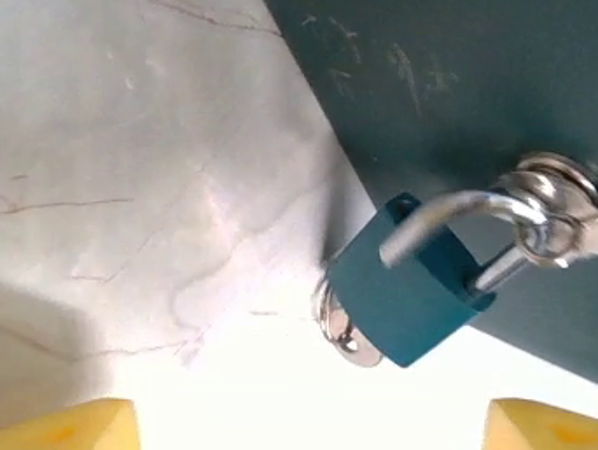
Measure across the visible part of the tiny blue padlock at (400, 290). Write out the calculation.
Physical size ≈ 2.4 cm
Edge pixels: (360, 331), (456, 235)
Size in the image = √((456 − 360)² + (331 − 235)²) = 136 px
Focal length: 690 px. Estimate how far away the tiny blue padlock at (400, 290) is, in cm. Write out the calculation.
Depth = focal length × physical size / size in the image = 690 × 2.4 / 136 = 12.2 cm
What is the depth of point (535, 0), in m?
0.069
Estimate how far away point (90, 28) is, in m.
0.082
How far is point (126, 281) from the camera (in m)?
0.098
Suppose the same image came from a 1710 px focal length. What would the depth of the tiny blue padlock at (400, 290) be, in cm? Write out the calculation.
Depth = focal length × physical size / size in the image = 1710 × 2.4 / 136 = 30.2 cm
